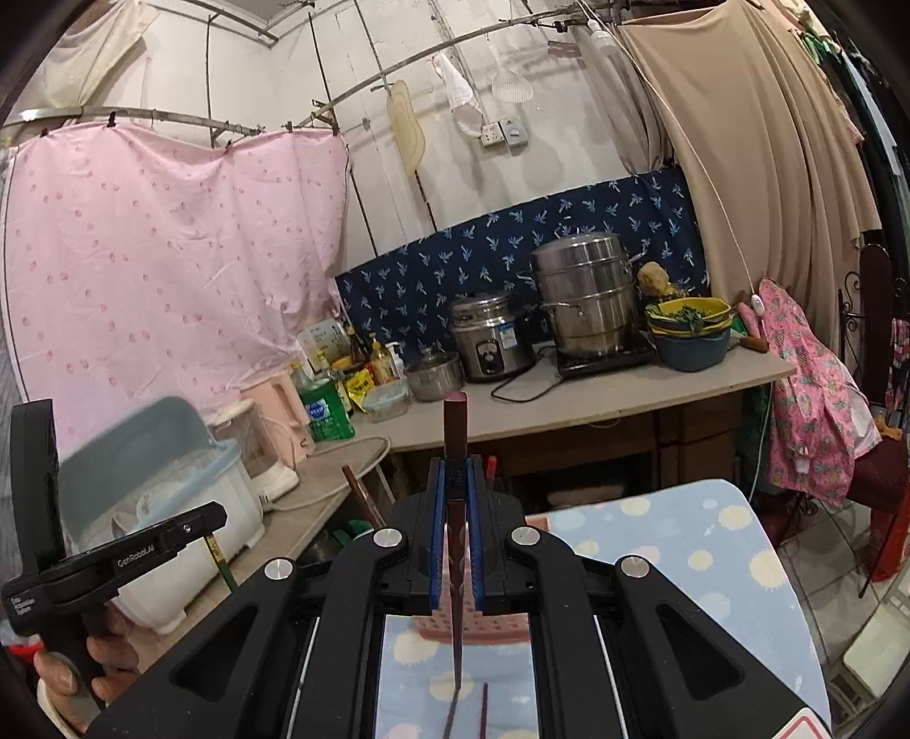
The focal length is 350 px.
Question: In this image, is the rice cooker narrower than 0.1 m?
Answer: No.

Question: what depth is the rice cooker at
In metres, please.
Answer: 1.044 m.

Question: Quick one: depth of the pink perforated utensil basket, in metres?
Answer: 0.331 m.

